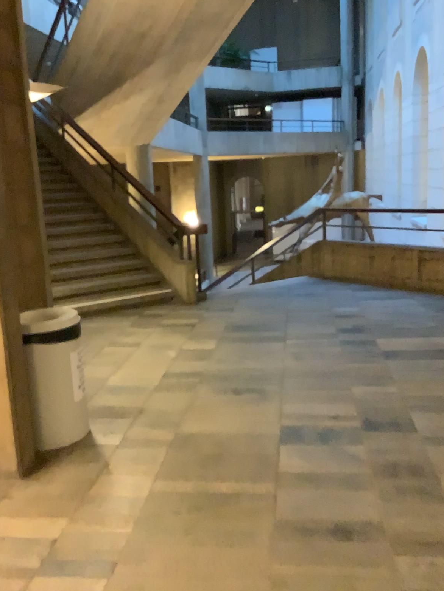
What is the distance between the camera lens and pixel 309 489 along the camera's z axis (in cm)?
285

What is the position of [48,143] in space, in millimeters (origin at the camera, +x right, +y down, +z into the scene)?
(-1288, -1127, 4468)

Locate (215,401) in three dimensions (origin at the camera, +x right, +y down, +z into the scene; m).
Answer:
(-0.04, 0.69, 4.00)

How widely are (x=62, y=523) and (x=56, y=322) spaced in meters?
1.16

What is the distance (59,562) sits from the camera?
239cm

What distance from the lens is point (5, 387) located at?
119 inches

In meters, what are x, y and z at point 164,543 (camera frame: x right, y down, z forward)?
(-0.23, 1.01, 2.49)

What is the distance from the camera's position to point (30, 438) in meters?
3.24

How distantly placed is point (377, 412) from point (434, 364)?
1.03 meters

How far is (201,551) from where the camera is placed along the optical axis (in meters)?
2.42

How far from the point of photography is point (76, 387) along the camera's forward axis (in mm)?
3513

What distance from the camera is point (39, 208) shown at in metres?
3.98

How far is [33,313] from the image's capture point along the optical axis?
11.3 feet

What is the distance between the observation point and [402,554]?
2359mm

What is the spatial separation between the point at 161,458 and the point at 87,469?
1.27 feet

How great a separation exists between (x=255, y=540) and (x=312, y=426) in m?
1.14
